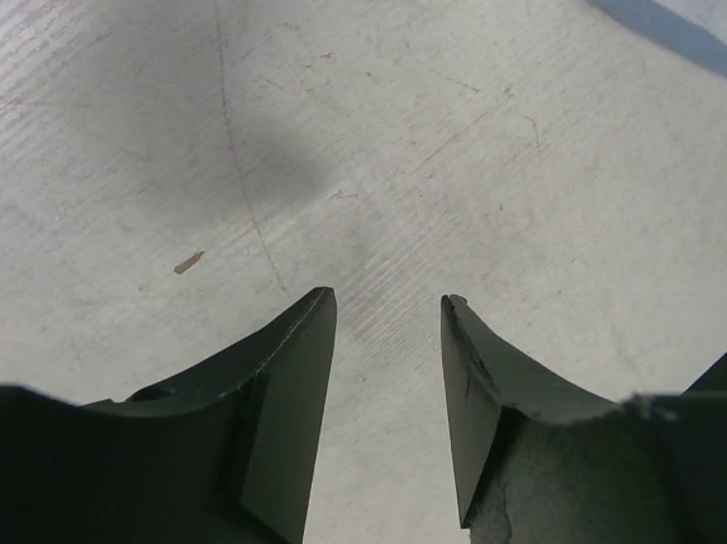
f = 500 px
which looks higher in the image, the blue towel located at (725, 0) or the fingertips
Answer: In the image, the blue towel located at (725, 0) appears higher than the fingertips.
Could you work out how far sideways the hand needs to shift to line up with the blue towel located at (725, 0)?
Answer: I'd say 6.4 inches to the right.
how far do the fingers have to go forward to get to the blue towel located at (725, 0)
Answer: 6.7 inches.
